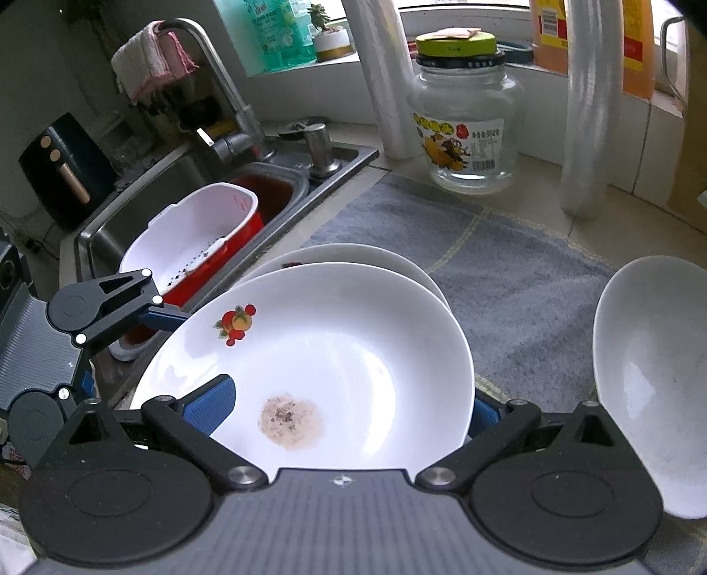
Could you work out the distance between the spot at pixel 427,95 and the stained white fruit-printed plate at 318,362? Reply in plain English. The spot at pixel 427,95 and the stained white fruit-printed plate at 318,362 sit about 238 millimetres from each other.
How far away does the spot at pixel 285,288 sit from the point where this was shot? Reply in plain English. Along the camera's viewing axis, the spot at pixel 285,288 is 188 millimetres out.
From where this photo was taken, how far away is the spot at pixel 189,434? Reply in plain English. The picture puts the spot at pixel 189,434 at a depth of 69 millimetres.
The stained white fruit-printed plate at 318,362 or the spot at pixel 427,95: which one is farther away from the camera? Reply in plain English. In this photo, of the stained white fruit-printed plate at 318,362 and the spot at pixel 427,95, the more distant one is the spot at pixel 427,95.
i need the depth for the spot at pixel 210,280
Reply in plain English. In camera coordinates, the spot at pixel 210,280 has a depth of 317 millimetres.
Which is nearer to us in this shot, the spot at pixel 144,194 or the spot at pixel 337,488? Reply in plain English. Of the spot at pixel 144,194 and the spot at pixel 337,488, the one in front from the camera's view is the spot at pixel 337,488.
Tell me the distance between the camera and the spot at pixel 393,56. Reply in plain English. By my estimate, the spot at pixel 393,56 is 269 millimetres from the camera.
